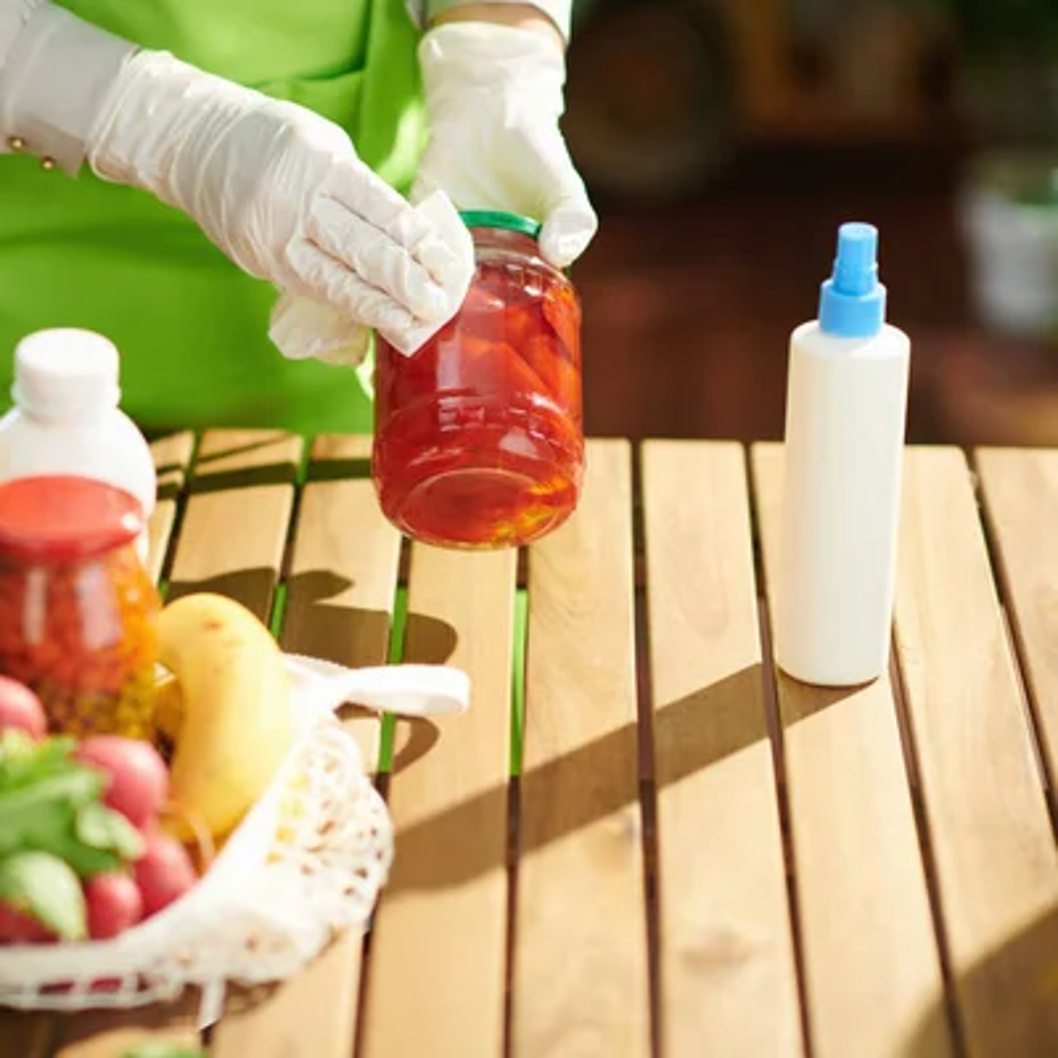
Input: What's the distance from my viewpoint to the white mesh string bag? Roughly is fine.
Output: 1.4 meters
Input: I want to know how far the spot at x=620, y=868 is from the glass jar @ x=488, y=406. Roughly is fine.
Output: 0.2 meters
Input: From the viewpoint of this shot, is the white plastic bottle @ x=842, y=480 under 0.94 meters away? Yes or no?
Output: no
